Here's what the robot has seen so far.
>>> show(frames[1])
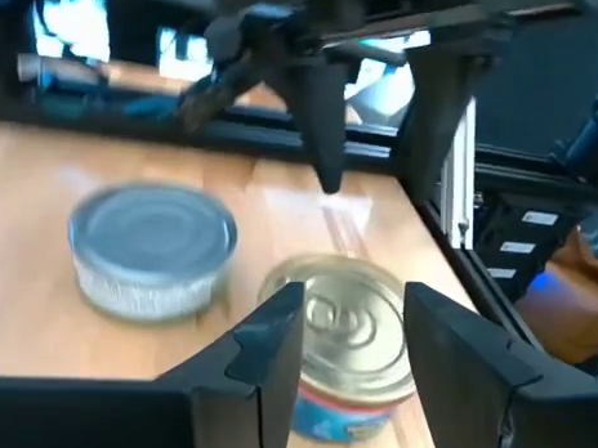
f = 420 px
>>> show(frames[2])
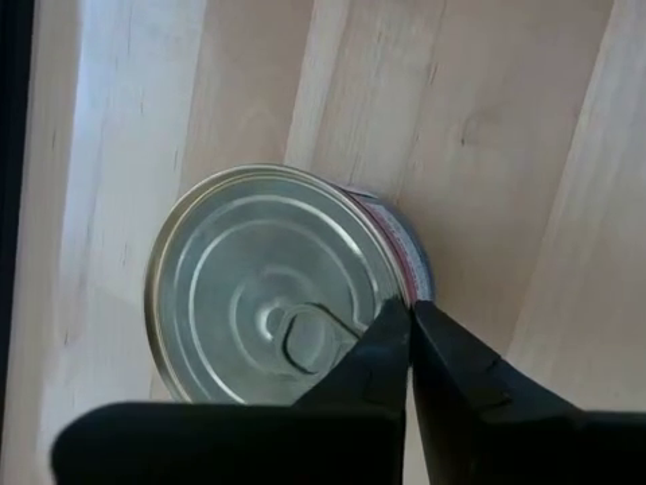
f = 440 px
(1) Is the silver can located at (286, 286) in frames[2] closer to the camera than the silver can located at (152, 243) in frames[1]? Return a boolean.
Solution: true
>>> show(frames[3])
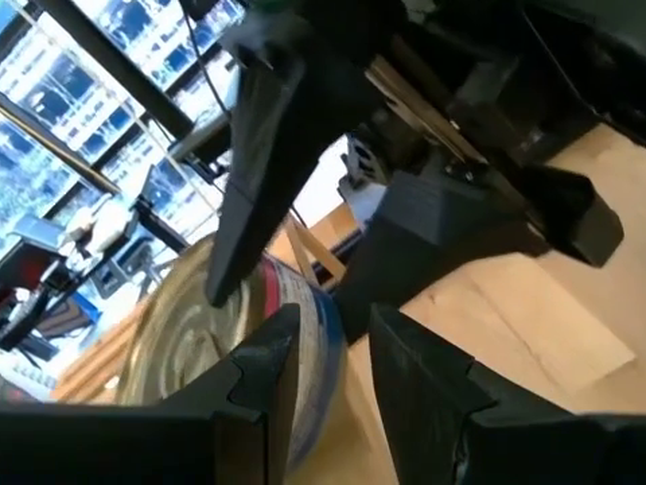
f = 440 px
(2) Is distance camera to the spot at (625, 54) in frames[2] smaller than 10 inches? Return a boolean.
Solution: true
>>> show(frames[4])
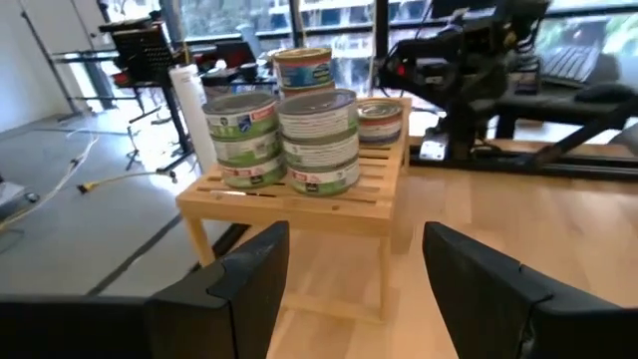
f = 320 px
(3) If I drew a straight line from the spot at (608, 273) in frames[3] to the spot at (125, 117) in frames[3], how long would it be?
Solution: 119.3 inches
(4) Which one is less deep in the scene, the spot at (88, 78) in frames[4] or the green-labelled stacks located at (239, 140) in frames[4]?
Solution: the green-labelled stacks located at (239, 140) in frames[4]
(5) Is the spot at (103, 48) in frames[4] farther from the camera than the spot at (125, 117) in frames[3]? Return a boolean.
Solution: true
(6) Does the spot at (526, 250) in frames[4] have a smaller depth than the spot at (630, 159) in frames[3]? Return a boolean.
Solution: false
